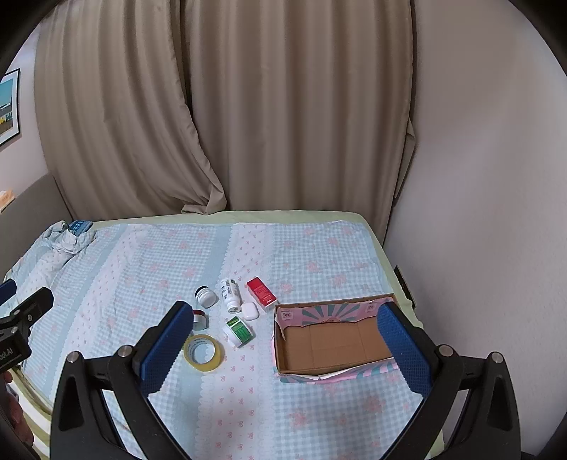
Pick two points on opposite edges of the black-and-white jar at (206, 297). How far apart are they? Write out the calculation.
Physical size ≈ 6.6 cm
Endpoints: (198, 287), (212, 305)
Size in pixels = sqrt((212 - 198)^2 + (305 - 287)^2) = 23 px
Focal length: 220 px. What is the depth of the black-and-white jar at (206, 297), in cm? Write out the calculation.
Distance = focal length * physical size / size in pixels = 220 * 6.6 / 23 = 63.1 cm
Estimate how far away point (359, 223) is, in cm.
87.7
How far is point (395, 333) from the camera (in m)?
0.089
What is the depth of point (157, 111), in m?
0.679
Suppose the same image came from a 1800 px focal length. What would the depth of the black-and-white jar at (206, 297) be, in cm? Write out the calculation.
Distance = focal length * physical size / size in pixels = 1800 * 6.6 / 23 = 516.5 cm
